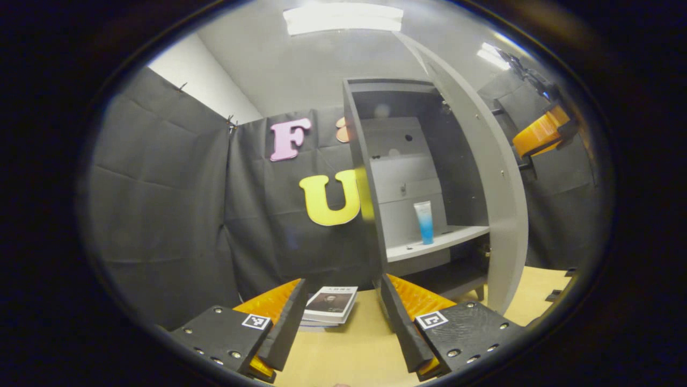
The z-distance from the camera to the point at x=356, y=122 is 47.4 cm.
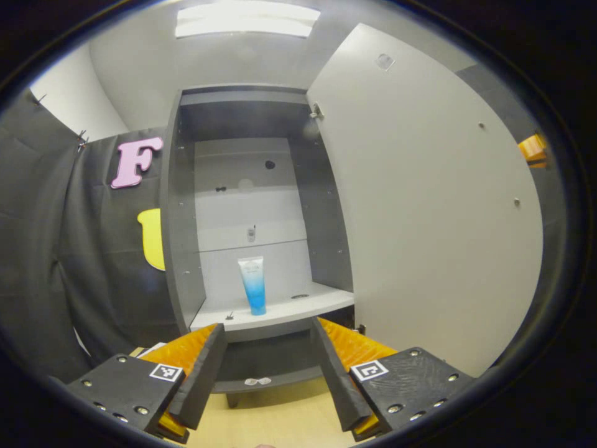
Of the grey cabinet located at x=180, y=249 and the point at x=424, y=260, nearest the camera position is the point at x=424, y=260.
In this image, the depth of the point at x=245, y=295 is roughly 60.5 cm.
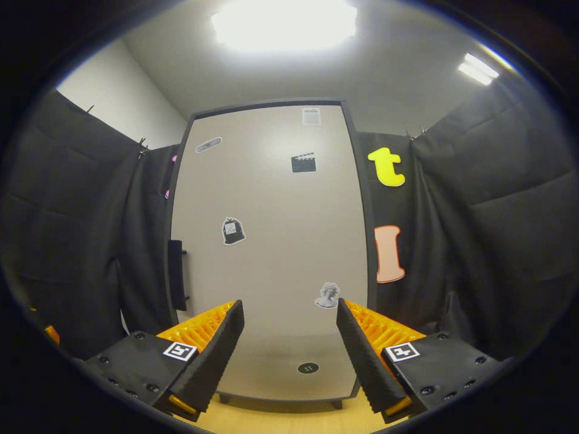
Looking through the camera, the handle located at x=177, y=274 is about 29.0 cm away.
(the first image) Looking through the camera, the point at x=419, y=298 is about 9.2 cm away.
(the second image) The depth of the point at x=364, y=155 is 35.5 cm.
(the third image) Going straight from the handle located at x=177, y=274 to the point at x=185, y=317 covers 10.8 cm.
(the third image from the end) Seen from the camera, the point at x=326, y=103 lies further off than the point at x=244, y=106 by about 60.7 cm.
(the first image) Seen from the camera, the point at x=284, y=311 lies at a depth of 8.5 cm.
